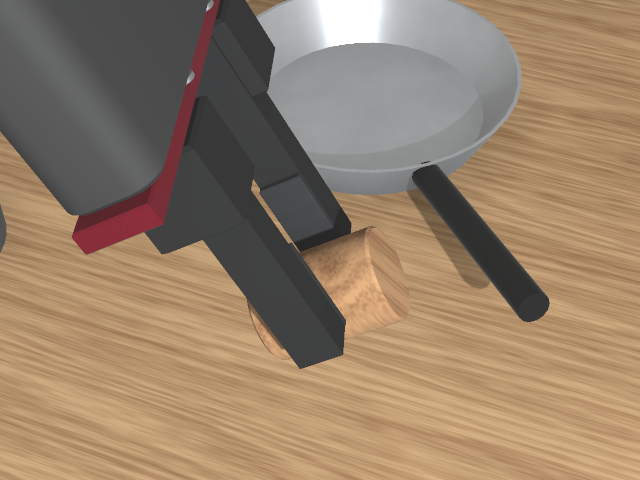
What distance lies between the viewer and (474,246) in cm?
79.7

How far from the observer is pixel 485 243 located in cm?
79.1

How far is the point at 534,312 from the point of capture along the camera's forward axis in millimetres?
751

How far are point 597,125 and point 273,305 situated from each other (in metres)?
0.712

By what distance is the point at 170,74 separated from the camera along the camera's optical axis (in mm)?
263

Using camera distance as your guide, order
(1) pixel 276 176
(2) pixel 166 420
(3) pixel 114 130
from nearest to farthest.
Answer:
(3) pixel 114 130 → (1) pixel 276 176 → (2) pixel 166 420

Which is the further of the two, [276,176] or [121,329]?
[121,329]

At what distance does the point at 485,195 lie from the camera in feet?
3.001

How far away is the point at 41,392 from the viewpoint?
79.3 cm

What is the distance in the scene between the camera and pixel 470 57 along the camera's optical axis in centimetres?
100.7

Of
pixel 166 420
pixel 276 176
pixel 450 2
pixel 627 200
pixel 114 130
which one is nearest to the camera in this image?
pixel 114 130

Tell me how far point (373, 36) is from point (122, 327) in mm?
368

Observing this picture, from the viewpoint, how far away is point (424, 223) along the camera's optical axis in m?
0.895

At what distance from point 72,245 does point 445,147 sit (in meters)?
0.298

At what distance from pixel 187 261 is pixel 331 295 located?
0.558 m

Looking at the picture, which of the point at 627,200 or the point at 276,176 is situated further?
the point at 627,200

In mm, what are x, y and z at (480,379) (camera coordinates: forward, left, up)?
(792, -106, -92)

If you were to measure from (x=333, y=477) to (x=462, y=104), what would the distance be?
0.370m

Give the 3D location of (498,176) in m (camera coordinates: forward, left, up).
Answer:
(0.929, -0.138, 0.049)

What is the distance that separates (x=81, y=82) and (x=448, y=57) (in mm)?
819

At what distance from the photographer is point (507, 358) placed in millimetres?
804

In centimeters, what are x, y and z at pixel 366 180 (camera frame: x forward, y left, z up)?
(88.6, -3.4, 4.4)
